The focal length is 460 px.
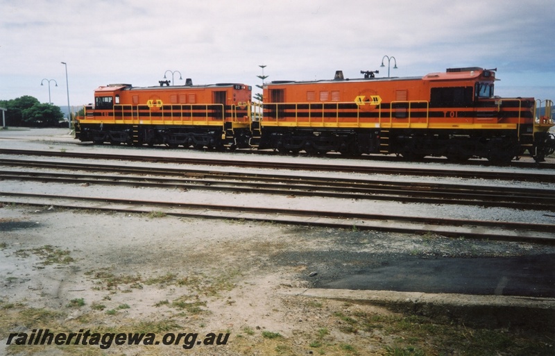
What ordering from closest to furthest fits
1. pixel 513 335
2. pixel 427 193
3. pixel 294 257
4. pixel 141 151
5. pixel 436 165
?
1. pixel 513 335
2. pixel 294 257
3. pixel 427 193
4. pixel 436 165
5. pixel 141 151

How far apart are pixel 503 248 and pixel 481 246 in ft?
1.10

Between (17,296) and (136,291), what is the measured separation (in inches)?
55.1

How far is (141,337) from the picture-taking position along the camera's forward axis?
15.1 ft

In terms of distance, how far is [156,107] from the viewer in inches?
1041

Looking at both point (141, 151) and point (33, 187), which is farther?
point (141, 151)

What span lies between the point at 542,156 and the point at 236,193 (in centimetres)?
1254

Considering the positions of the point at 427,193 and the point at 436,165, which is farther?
the point at 436,165

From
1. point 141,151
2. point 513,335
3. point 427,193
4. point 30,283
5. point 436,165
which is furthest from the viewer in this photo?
point 141,151

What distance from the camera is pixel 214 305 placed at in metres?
5.46

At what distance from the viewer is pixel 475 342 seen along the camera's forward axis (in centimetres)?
461

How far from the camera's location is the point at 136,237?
8609mm

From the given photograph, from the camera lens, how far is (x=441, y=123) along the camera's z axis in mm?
18906

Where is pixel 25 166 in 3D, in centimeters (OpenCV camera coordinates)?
(-1010, -47, 1841)

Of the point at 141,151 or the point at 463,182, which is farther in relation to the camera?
the point at 141,151

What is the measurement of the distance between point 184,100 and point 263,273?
812 inches

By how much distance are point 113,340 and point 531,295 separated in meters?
4.66

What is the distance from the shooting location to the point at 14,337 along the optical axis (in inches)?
180

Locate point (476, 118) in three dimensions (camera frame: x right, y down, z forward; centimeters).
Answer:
(791, -237, 1822)

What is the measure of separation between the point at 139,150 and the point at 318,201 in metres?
15.9

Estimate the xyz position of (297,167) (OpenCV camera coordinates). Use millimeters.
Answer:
(744, -391, 17281)

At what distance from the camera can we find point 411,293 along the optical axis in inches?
217

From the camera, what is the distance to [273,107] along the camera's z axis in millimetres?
22812
